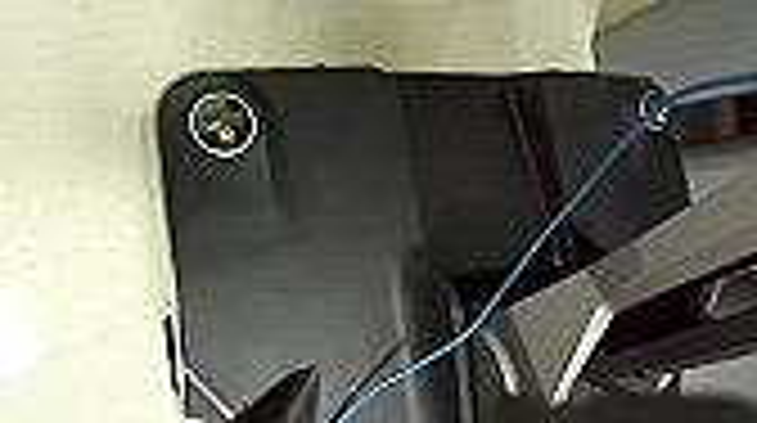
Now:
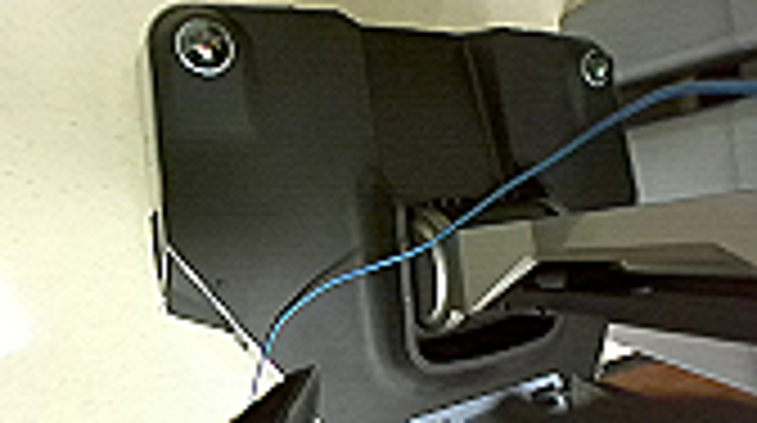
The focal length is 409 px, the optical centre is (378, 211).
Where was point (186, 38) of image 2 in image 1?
[201, 116]
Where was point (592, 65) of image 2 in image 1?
[651, 107]
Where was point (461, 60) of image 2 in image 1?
[506, 108]
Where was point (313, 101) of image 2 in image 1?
[348, 174]
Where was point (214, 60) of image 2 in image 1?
[233, 141]
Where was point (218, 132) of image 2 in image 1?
[241, 221]
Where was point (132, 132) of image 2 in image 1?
[137, 189]
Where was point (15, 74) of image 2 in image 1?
[6, 131]
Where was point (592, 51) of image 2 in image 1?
[651, 92]
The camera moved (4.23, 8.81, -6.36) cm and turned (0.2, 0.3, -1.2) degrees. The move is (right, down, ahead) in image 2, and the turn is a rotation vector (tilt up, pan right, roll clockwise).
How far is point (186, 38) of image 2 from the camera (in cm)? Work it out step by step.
In image 1: (201, 116)
Lens distortion: small
Without the rotation = (201, 116) rotated by (-0.2, -0.3, 1.2) degrees = (201, 114)
Shift in y = 114 - 38 = 76 px
Pixels from centre = 114 - 211 = -97 px
Depth = (focal length · move down - pixels from centre · move ahead) / shift = (409 · 8.81 - (-97) · (-6.36)) / 76 = (3603.29 - 616.92) / 76 = 2986.37 / 76 = 39.3 cm
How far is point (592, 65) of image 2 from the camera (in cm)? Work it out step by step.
In image 1: (651, 107)
Lens distortion: small
Without the rotation = (651, 107) rotated by (-0.2, -0.3, 1.2) degrees = (650, 115)
Shift in x = 650 - 592 = 58 px
Pixels from centre = 650 - 378 = 272 px
Depth = (focal length · move right - pixels from centre · move ahead) / shift = (409 · 4.23 - 272 · (-6.36)) / 58 = (1730.07 - (-1729.92)) / 58 = 3459.99 / 58 = 59.7 cm
